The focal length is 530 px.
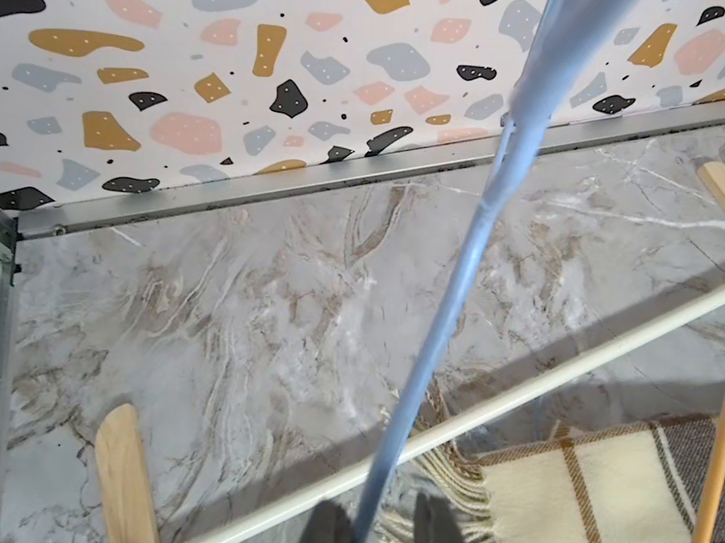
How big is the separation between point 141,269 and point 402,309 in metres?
0.23

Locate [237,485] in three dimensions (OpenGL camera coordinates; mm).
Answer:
(-92, -147, -409)

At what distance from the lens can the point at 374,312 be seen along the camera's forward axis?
1.491ft

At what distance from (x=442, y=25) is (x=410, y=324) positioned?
22.8 centimetres

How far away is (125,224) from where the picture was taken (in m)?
0.48

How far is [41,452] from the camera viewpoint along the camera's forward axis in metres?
0.41

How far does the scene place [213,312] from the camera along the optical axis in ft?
1.48

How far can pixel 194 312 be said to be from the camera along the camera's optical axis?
45.1 cm

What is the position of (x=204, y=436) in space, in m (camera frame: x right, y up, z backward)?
(-0.120, -0.116, -0.419)

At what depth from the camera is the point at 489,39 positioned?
40.5cm

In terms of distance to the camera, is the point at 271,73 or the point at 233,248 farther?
the point at 233,248

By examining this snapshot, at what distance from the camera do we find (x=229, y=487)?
1.339 feet

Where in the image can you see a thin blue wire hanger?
(457, 308)

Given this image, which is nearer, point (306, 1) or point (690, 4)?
point (306, 1)

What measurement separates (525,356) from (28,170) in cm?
44.1

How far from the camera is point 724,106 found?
1.786 feet

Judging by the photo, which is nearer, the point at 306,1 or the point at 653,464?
the point at 306,1

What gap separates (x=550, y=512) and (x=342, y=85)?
335 millimetres
